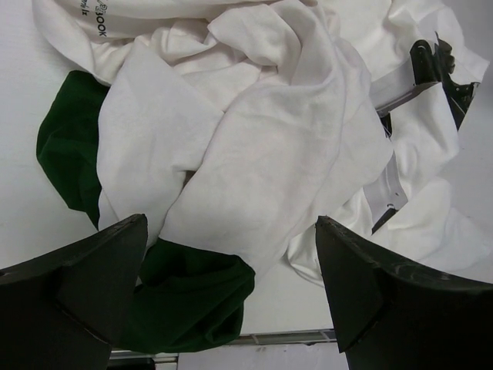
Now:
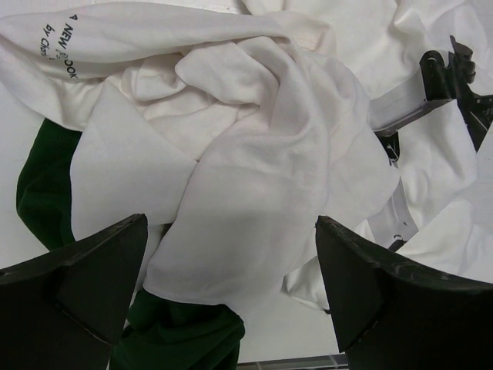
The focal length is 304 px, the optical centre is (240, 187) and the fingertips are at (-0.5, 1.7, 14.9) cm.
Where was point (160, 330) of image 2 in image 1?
[174, 279]
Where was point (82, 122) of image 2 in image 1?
[107, 78]
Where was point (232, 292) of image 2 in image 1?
[246, 242]
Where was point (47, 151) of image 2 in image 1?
[72, 101]
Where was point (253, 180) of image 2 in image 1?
[276, 130]
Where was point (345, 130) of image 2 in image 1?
[352, 96]
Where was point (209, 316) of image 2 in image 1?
[223, 266]
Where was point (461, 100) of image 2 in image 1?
[445, 85]
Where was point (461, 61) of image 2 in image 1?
[443, 54]
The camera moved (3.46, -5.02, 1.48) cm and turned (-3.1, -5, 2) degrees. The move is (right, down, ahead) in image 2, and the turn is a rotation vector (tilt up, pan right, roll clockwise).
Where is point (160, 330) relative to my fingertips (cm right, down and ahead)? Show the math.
Match in image 1: (174, 279)
Lens distortion: small
Corrected for the turn = (174, 279) rotated by (3.1, 5, -2) degrees = (205, 262)
Disparity in y = 262 - 330 = -68 px
Pixels from centre = 262 - 187 = 75 px
Depth = (focal length · move down - pixels from centre · move ahead) / disparity = (304 · (-5.02) - 75 · 1.48) / (-68) = (-1526.08 - 111) / (-68) = -1637.08 / (-68) = 24.1 cm
Right of the camera = (x - centre x) · depth / focal length = (160 - 240) · 24.1 / 304 = -6.3 cm
Down from the camera = (y - centre y) · depth / focal length = (330 - 187) · 24.1 / 304 = 11.3 cm
From the fingertips = (right, down, depth) - fingertips = (-6.3, 11.3, 24.1) - (-0.5, 1.7, 14.9) = (-5.8, 9.6, 9.2) cm
Between the fingers? no
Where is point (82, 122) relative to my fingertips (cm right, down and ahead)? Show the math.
Match in image 1: (107, 78)
Lens distortion: small
Corrected for the turn = (107, 78) rotated by (3.1, 5, -2) degrees = (131, 67)
Disparity in y = 67 - 122 = -55 px
Pixels from centre = 67 - 187 = -120 px
Depth = (focal length · move down - pixels from centre · move ahead) / disparity = (304 · (-5.02) - (-120) · 1.48) / (-55) = (-1526.08 - (-177.6)) / (-55) = -1348.48 / (-55) = 24.5 cm
Right of the camera ≈ -12.9 cm
Down from the camera ≈ -5.4 cm
From the fingertips = (right, down, depth) - fingertips = (-12.9, -5.4, 24.5) - (-0.5, 1.7, 14.9) = (-12.4, -7.1, 9.6) cm
Between the fingers? no
